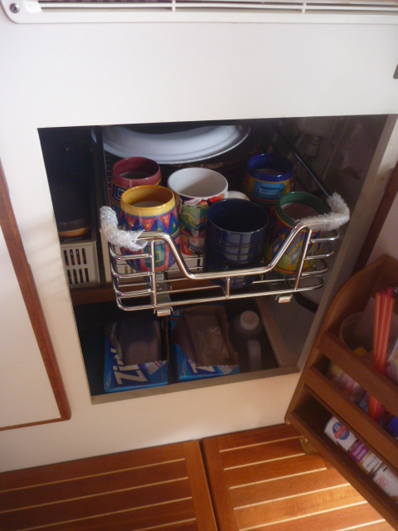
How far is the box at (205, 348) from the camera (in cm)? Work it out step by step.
Edges: (197, 307), (208, 378)
Physical size: about 15.7 cm
Apparent size = sqrt((208 - 197)^2 + (378 - 307)^2) = 72 px
Focal length: about 430 px
Distance = focal length * physical size / apparent size = 430 * 15.7 / 72 = 93.8 cm
